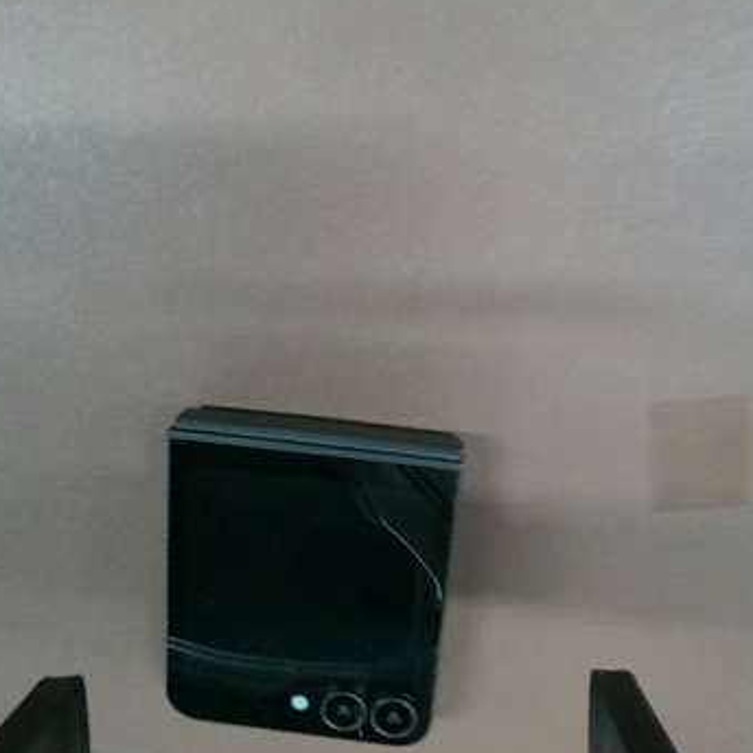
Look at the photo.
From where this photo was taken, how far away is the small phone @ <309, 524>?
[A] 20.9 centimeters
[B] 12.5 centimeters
A
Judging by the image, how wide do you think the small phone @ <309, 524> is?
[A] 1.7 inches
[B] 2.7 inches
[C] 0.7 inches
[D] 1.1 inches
B
